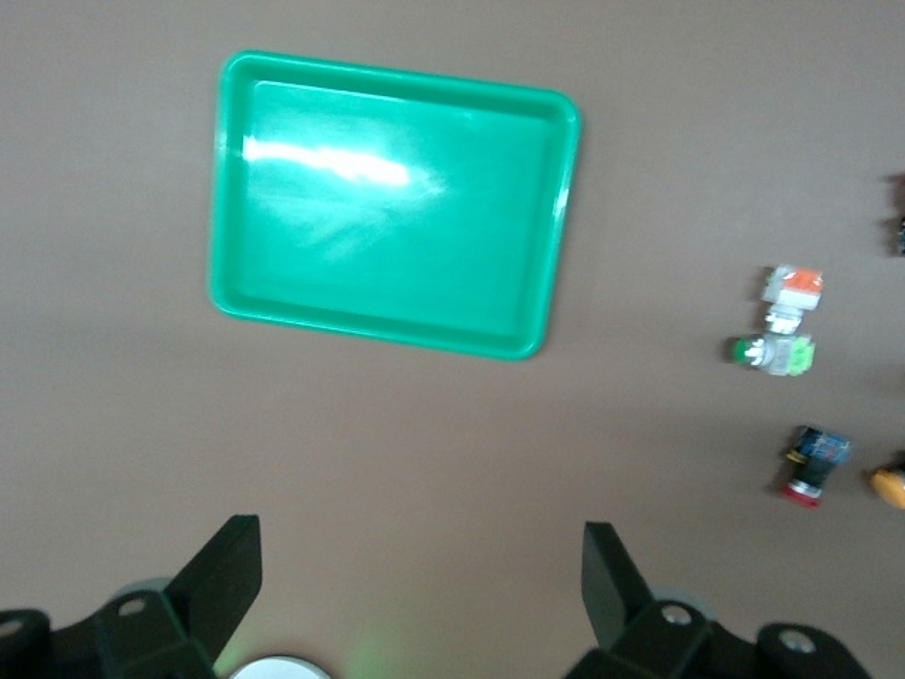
Query: Is the green tray's width under 7.6 inches? Return a boolean.
Result: False
